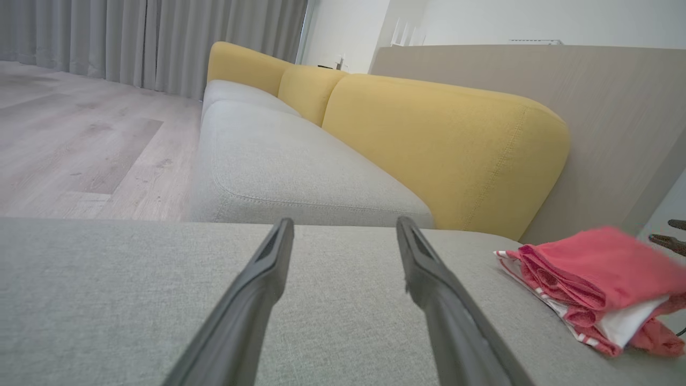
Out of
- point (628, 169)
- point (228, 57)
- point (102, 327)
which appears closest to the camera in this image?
point (102, 327)

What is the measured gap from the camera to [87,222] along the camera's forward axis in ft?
0.766

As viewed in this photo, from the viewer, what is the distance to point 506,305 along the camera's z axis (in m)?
0.278

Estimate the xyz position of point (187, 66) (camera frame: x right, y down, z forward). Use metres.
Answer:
(-1.690, -1.513, 2.798)

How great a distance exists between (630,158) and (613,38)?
1.776 ft

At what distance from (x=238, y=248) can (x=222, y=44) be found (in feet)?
8.724

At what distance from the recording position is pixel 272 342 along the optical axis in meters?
0.162

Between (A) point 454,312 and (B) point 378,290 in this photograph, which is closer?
(A) point 454,312

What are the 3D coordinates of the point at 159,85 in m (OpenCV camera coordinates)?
(-1.982, -1.293, 2.771)

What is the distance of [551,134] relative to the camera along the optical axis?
0.635 meters

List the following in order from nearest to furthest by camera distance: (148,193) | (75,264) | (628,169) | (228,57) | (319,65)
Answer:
(75,264) → (628,169) → (148,193) → (228,57) → (319,65)

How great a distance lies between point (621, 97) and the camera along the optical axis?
640 mm

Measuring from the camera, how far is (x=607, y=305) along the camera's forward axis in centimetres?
25.6

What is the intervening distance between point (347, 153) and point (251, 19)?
290.0 cm

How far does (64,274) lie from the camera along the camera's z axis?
0.545 feet

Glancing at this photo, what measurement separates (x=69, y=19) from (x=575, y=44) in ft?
12.538

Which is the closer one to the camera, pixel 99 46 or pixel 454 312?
pixel 454 312

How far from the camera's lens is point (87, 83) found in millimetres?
2193

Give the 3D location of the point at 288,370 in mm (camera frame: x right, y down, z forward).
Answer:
(-31, 96, 149)

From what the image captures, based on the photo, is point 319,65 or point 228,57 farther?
point 319,65

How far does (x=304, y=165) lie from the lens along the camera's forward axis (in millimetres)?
604

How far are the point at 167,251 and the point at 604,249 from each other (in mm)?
493

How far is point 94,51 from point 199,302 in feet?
11.765
